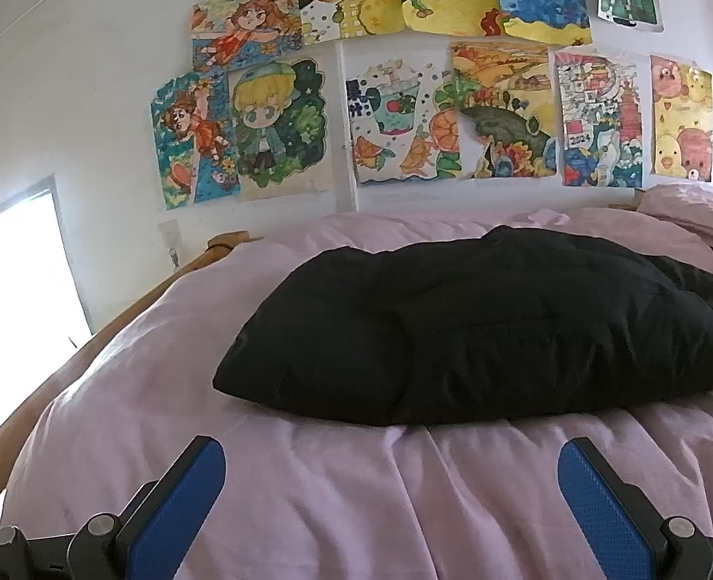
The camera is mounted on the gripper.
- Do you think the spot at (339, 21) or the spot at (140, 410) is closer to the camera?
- The spot at (140, 410), I think.
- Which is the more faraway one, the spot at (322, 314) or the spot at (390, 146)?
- It would be the spot at (390, 146).
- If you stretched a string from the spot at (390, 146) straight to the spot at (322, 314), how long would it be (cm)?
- I get 68.1cm.
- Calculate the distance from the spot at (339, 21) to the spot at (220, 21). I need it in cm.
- It comes to 27.1cm.
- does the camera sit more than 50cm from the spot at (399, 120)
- yes
